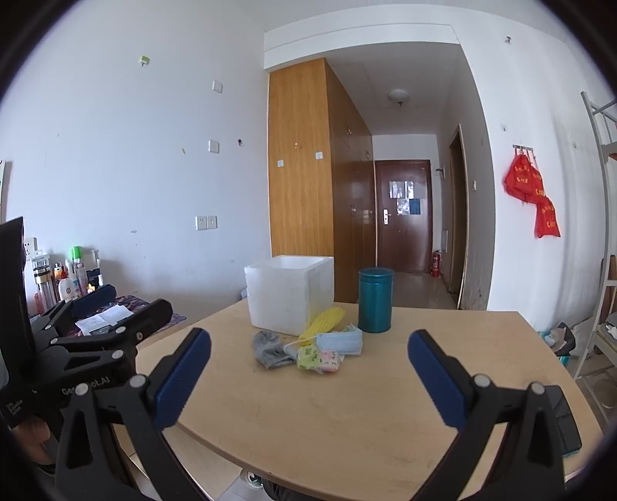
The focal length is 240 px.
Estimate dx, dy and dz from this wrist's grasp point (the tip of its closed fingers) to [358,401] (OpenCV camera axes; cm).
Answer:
(7.4, 17.4, 17.9)

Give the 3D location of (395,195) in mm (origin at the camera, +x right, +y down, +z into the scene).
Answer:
(1496, -1150, 3779)

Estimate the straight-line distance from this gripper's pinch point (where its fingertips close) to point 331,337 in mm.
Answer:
338

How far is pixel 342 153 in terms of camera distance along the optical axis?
2010mm

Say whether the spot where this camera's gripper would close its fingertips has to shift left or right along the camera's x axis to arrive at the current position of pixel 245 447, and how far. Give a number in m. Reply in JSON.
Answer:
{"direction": "left", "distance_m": 0.081}

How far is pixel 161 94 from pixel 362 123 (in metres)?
2.796

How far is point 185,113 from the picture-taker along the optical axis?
108.0 centimetres

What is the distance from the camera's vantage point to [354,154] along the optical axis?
2469 millimetres

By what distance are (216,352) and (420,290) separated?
120.11 inches

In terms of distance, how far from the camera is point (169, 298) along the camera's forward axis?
3.733ft

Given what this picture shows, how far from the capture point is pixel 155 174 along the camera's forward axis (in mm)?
996

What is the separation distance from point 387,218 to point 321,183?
2.468 meters

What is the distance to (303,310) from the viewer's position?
0.506 m

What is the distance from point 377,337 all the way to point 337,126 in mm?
1946

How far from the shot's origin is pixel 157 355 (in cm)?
41.5

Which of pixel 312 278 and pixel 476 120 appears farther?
pixel 476 120

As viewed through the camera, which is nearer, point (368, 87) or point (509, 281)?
point (509, 281)

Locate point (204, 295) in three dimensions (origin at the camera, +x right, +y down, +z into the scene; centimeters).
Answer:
(-66.2, 21.2, 138.7)

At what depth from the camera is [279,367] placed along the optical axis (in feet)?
1.343

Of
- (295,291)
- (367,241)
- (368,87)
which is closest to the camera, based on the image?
(295,291)

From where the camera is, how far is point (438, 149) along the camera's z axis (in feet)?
10.505

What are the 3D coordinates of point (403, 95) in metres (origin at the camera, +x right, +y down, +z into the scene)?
(1.111, -1.973, 2.117)

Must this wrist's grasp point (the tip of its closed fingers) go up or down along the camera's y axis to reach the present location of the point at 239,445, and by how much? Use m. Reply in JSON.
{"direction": "down", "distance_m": 0.196}

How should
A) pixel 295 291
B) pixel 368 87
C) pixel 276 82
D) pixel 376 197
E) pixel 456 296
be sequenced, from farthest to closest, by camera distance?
pixel 376 197
pixel 456 296
pixel 368 87
pixel 276 82
pixel 295 291

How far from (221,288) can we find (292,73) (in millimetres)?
1994

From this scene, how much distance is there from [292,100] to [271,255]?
4.680 feet

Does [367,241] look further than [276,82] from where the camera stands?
Yes
